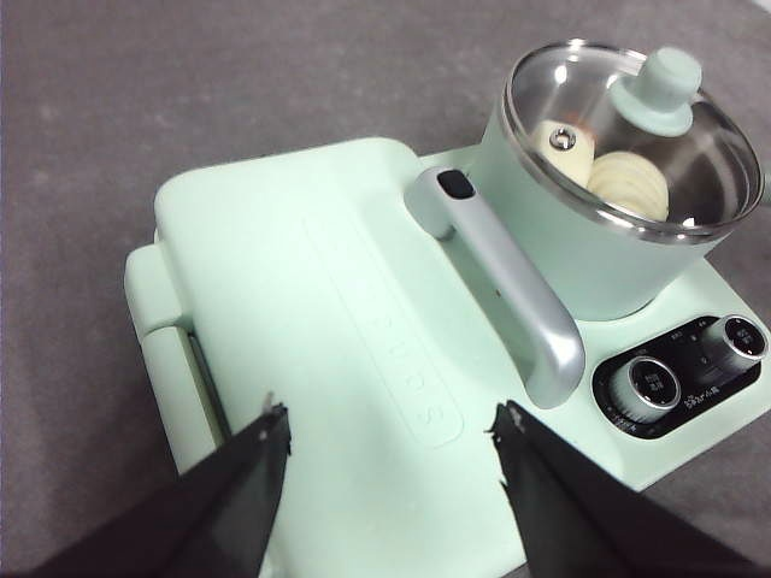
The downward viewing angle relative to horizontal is 54 degrees.
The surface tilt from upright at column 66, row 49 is 90 degrees.
